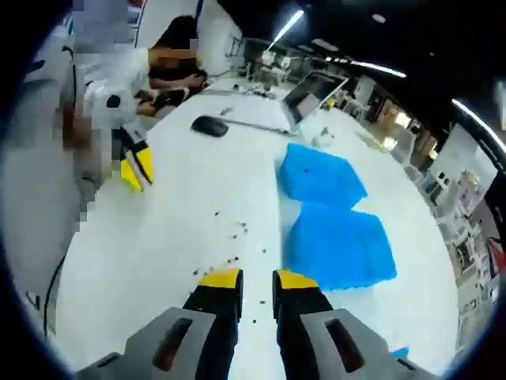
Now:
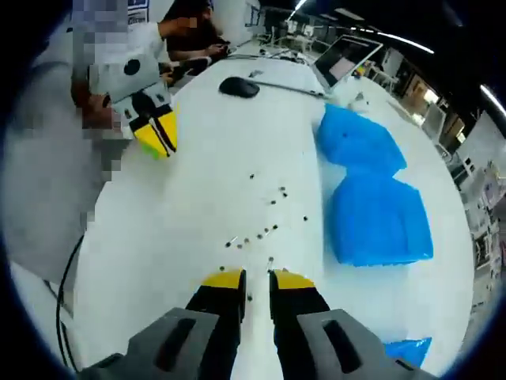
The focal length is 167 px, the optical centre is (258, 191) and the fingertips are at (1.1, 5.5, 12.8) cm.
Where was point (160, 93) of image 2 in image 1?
[138, 130]
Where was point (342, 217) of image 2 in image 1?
[298, 249]
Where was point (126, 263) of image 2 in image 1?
[105, 285]
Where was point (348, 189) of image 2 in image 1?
[306, 224]
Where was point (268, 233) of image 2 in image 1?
[230, 264]
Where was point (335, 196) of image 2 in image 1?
[293, 231]
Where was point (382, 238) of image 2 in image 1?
[342, 264]
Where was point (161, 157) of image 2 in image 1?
[136, 192]
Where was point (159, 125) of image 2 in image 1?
[136, 159]
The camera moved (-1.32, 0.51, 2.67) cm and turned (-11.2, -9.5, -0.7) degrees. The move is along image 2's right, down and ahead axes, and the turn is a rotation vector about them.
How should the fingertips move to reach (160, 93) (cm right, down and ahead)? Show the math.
In image 1: (138, 130)
Lens distortion: too large to triangulate
Depth: about 16.7 cm
Right of the camera: about -13.0 cm
Down from the camera: about -13.0 cm
Offset = (right, down, depth) - fingertips = (-13.0, -13.0, 16.7) - (1.1, 5.5, 12.8) = (-14.1, -18.5, 3.9) cm
Between the fingers? no
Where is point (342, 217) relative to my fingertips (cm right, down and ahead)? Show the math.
In image 1: (298, 249)
Lens distortion: too large to triangulate
Depth: about 17.9 cm
Right of the camera: about 10.1 cm
Down from the camera: about 3.1 cm
Offset = (right, down, depth) - fingertips = (10.1, 3.1, 17.9) - (1.1, 5.5, 12.8) = (9.0, -2.4, 5.1) cm
Between the fingers? no
